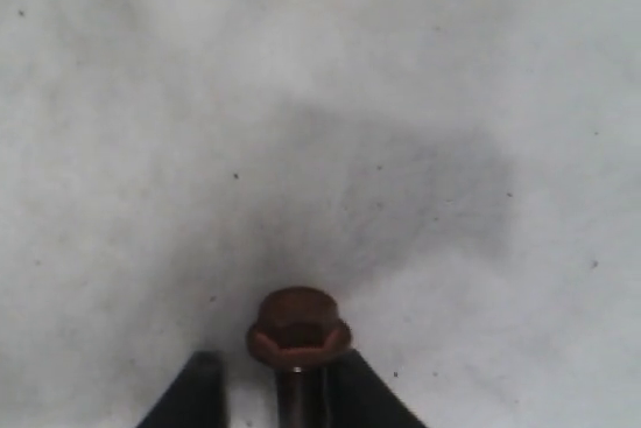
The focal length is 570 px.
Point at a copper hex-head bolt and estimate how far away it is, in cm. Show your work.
Pixel: (297, 334)
Endpoints: (251, 328), (349, 328)
Size in pixels = 349 − 251 = 98 px
Actual size ≈ 2.0 cm
Depth = focal length × actual size ÷ size in pixels = 570 × 2.0 ÷ 98 = 11.6 cm
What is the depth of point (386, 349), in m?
0.131
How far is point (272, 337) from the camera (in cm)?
11.1
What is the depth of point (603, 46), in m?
0.122
